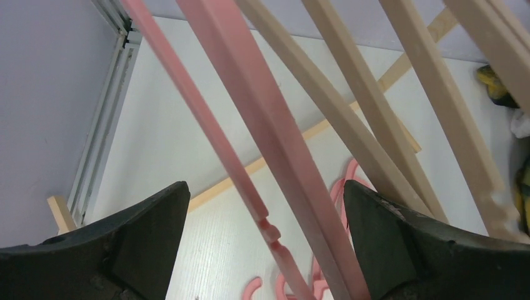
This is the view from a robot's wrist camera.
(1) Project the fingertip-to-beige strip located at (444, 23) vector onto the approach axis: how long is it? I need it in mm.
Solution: 253 millimetres
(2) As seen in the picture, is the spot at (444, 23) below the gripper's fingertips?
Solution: no
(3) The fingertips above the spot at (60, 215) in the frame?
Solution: yes
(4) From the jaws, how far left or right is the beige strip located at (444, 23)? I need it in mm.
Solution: right 223 millimetres
